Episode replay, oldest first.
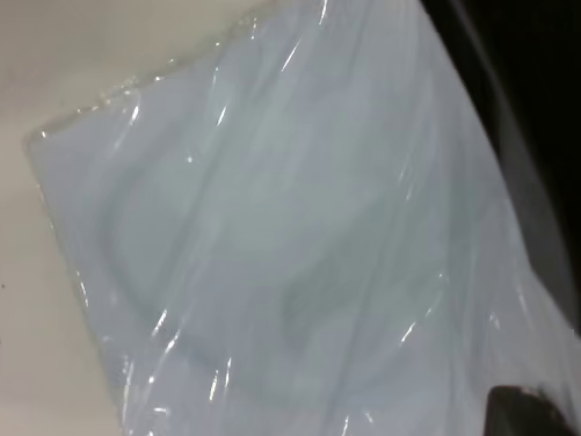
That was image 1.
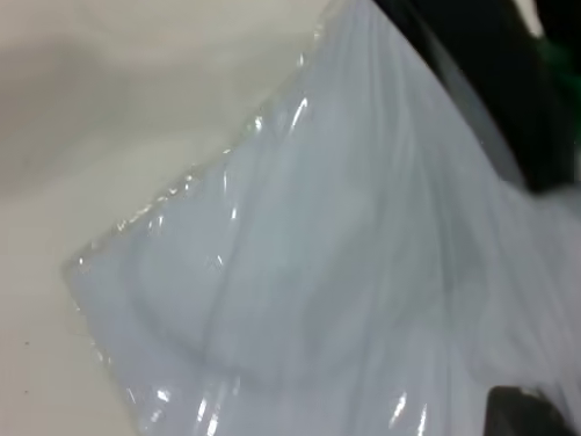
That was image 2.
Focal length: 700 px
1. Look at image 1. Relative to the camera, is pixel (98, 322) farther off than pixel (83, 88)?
Nope
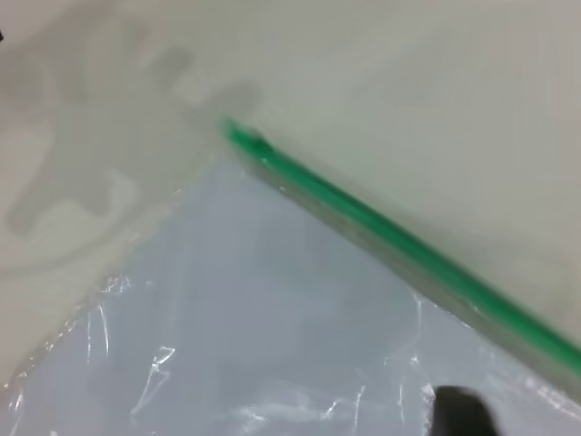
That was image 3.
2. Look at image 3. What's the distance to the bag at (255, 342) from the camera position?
Measured from the camera, the bag at (255, 342) is 12.7 in away.
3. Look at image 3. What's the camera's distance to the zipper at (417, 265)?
In camera coordinates, the zipper at (417, 265) has a depth of 12.4 in.
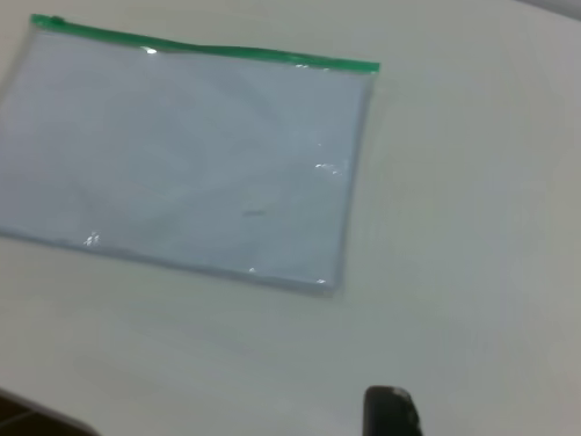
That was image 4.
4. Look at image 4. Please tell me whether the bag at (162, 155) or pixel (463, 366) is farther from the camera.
Of the bag at (162, 155) and pixel (463, 366), the more remote from the camera is the bag at (162, 155).
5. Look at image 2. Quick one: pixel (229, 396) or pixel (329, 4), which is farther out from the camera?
Checking pixel (329, 4) against pixel (229, 396), the farther from the camera turns out to be pixel (329, 4).
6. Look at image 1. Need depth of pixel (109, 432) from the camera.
The depth at pixel (109, 432) is 11.0 in.
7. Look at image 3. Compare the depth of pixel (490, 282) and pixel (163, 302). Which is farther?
Of pixel (490, 282) and pixel (163, 302), the more distant from the viewpoint is pixel (163, 302).
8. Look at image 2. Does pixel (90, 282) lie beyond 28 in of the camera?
Nope
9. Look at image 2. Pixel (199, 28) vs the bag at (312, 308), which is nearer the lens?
Comparing pixel (199, 28) with the bag at (312, 308), the nearer to the camera is the bag at (312, 308).
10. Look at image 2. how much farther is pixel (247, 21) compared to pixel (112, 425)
The camera's distance to pixel (247, 21) is greater than its distance to pixel (112, 425) by 3.8 in.
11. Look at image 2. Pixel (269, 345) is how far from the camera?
Pixel (269, 345) lies at roughly 12.0 in from the camera.
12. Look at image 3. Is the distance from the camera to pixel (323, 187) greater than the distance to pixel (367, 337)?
Yep
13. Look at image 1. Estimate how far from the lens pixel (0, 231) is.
Seen from the camera, pixel (0, 231) lies at a depth of 13.1 in.
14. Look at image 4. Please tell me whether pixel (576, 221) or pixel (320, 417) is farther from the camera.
As for pixel (576, 221) and pixel (320, 417), the farther away is pixel (576, 221).
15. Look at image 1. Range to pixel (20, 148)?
The camera sees pixel (20, 148) at a depth of 13.8 in.
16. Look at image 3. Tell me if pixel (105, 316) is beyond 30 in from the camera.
Nope
